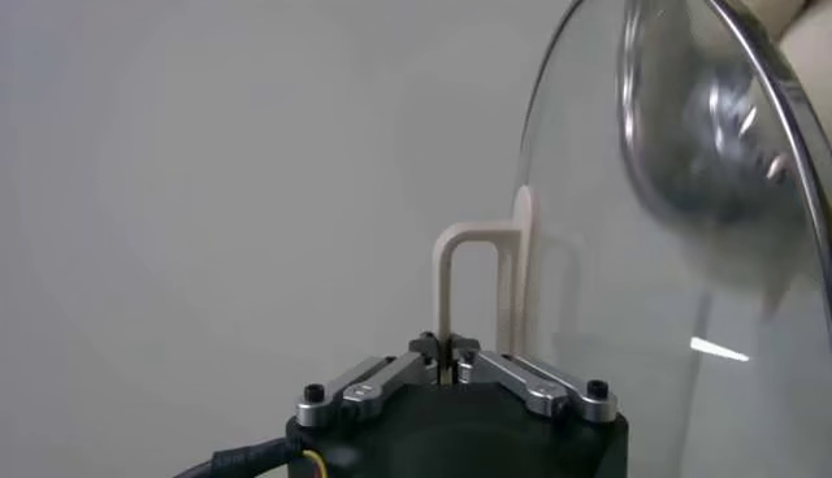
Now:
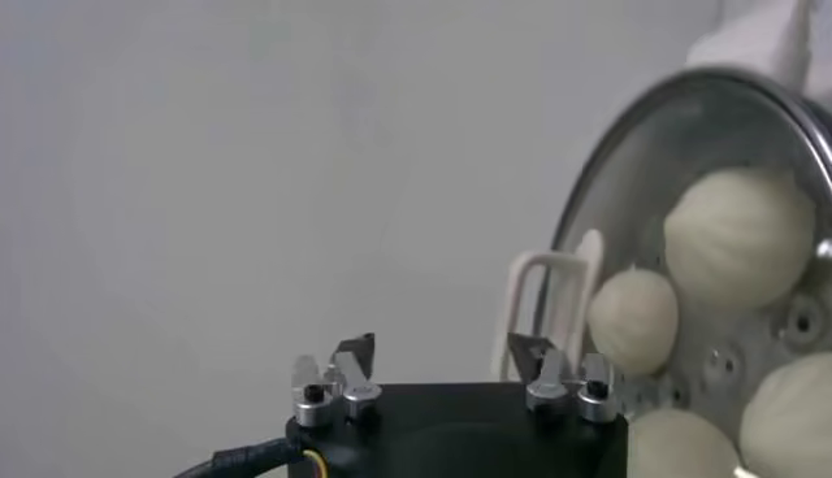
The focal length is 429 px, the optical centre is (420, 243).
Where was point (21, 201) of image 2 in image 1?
[71, 81]
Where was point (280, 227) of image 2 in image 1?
[325, 71]
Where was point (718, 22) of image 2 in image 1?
out of view
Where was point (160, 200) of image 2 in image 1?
[202, 61]
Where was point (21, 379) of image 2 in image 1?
[100, 260]
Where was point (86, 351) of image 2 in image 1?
[153, 226]
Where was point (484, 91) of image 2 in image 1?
out of view
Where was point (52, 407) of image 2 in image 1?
[131, 284]
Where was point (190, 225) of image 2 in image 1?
[235, 82]
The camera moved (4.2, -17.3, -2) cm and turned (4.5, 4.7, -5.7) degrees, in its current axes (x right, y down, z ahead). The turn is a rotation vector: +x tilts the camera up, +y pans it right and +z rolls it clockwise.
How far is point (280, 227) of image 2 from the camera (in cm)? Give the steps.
Match in image 1: (325, 71)
Lens distortion: small
Without the rotation = (325, 71) rotated by (-4.5, -4.7, 5.7) degrees = (307, 96)
Disparity in y = 96 - 227 = -131 px
Pixels from centre = 96 - 243 = -147 px
Depth = (focal length * move down - pixels from centre * move ahead) / disparity = (429 * (-17.3) - (-147) * (-2)) / (-131) = (-7421.7 - 294) / (-131) = -7715.7 / (-131) = 58.9 cm
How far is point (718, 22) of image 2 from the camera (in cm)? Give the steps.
Match in image 1: out of view, so can't triangulate
Depth: about 54.8 cm
